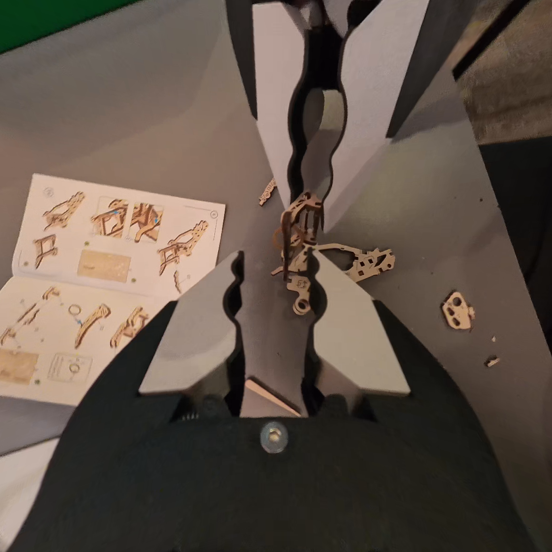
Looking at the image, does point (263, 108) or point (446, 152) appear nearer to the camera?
point (263, 108)

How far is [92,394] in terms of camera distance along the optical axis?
0.06 m

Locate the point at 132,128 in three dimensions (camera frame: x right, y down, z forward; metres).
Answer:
(-0.124, -0.128, 0.200)

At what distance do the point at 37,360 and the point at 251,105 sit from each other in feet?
0.75

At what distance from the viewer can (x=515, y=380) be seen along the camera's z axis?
0.657ft

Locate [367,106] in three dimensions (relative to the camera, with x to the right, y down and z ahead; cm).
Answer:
(3.8, -7.1, 9.7)

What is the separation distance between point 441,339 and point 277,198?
0.19 meters

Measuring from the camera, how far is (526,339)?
0.20 m

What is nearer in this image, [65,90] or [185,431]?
[185,431]

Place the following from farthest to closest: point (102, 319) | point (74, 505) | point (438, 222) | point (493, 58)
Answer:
point (493, 58) > point (438, 222) > point (102, 319) > point (74, 505)

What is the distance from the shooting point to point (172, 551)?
36mm

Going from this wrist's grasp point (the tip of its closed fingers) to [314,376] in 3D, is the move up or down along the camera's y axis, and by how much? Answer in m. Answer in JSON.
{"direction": "down", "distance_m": 0.048}

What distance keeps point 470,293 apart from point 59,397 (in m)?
0.34

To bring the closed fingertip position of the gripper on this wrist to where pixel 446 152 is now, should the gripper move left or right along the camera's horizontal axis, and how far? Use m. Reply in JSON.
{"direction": "right", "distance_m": 0.152}

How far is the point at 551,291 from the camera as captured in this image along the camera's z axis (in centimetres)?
20.7

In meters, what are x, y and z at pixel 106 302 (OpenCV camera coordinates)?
(-0.137, 0.022, 0.188)

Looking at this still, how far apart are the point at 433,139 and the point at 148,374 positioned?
0.27 meters

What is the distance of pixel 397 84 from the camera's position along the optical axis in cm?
8.9

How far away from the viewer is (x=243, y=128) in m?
0.20

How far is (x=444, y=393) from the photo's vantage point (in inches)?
2.41

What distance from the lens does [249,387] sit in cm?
19.2

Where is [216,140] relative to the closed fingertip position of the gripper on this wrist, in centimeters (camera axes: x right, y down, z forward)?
(-5.2, -10.2, 5.0)

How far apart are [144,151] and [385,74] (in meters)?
0.19

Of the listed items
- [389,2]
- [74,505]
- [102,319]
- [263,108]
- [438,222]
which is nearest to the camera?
[74,505]

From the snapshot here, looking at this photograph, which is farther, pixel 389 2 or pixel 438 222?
pixel 438 222

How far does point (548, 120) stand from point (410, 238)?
4.423ft

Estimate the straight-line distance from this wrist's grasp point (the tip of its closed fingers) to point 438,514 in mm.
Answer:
128
